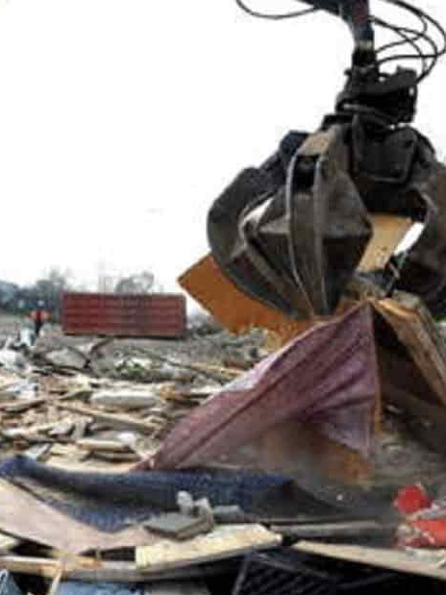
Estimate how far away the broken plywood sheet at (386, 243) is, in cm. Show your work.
Edges: (388, 215), (371, 271)
True size ≈ 28.0 cm
Size in pixels = √((388 - 371)² + (271 - 215)²) = 59 px
Focal length ≈ 900 px
Depth = focal length × true size / size in pixels = 900 × 28.0 / 59 = 427.1 cm
